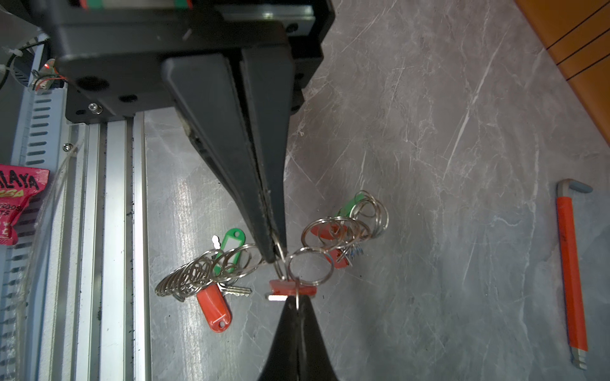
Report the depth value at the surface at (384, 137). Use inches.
12.1 inches
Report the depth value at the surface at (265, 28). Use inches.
3.2 inches
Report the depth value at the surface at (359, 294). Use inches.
9.5 inches
